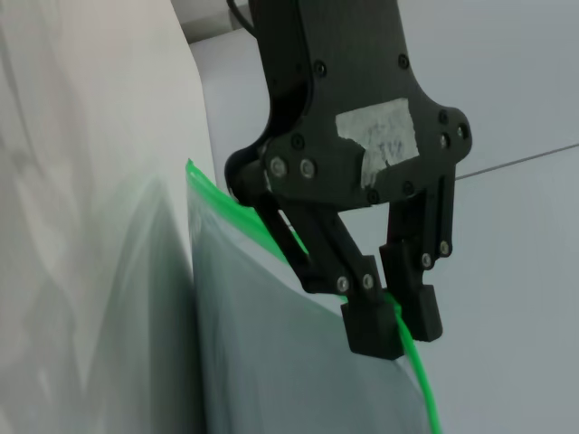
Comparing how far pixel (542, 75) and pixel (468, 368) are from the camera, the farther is pixel (542, 75).
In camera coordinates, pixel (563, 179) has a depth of 0.567 m.
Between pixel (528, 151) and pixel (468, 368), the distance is 0.247 m.
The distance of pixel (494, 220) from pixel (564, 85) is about 0.198 m.
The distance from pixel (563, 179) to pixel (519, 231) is 0.077 m.
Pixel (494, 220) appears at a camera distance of 0.556 m.
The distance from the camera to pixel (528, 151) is 0.591 m.
